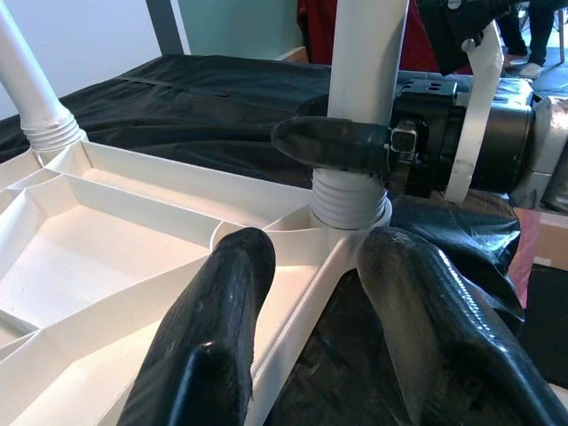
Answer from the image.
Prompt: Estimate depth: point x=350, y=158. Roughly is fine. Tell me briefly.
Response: 0.19 m.

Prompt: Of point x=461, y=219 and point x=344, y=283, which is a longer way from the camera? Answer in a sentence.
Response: That would be point x=461, y=219.

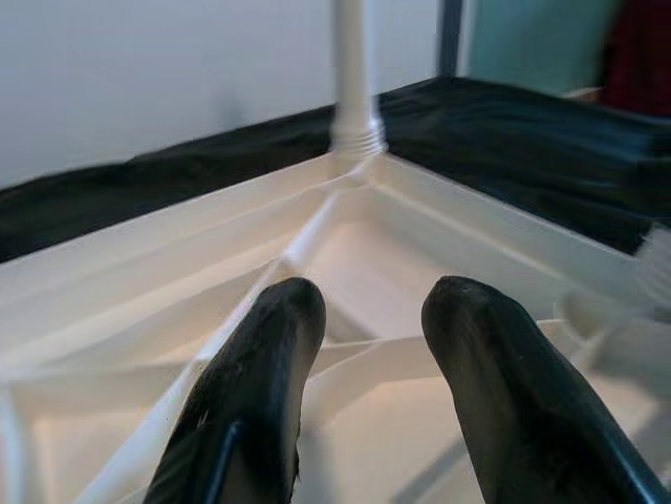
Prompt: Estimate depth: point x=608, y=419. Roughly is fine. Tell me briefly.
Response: 0.06 m.

